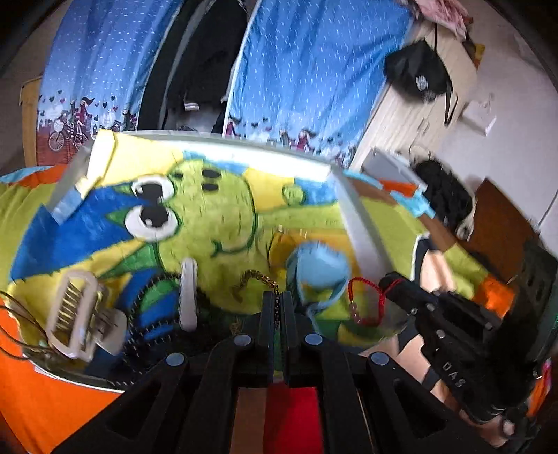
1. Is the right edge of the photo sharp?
No, the right edge looks blurry.
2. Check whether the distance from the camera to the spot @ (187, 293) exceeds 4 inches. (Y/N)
Y
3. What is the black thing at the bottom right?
A robotic gripper
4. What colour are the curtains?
The curtains are mostly blue.
